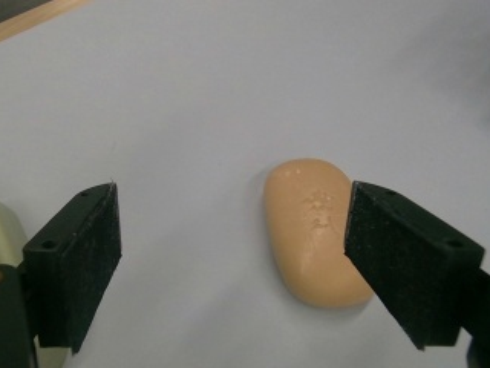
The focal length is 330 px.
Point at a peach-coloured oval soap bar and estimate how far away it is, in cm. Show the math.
Pixel: (308, 187)
Endpoints: (300, 160), (329, 308)
Apparent size = √((329 - 300)² + (308 - 160)²) = 151 px
Actual size ≈ 8.6 cm
Depth = focal length × actual size / apparent size = 330 × 8.6 / 151 = 18.8 cm
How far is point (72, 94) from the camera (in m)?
0.28
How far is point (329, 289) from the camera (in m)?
0.17
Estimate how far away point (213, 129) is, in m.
0.25
